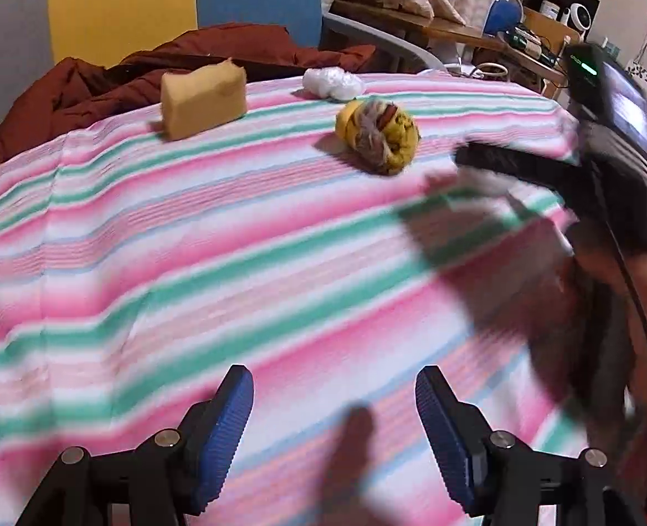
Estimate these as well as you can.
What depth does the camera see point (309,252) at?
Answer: 20.0 cm
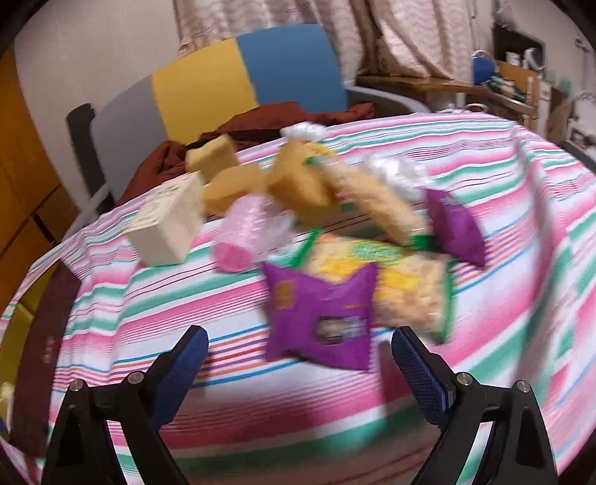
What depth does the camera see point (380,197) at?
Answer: 15.2 cm
